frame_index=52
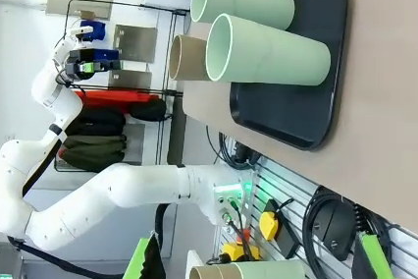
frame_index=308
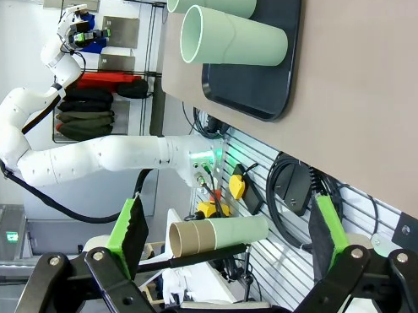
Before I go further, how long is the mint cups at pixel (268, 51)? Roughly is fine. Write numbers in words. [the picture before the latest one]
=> Eighteen centimetres
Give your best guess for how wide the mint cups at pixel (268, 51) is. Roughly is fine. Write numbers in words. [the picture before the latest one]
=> Eight centimetres
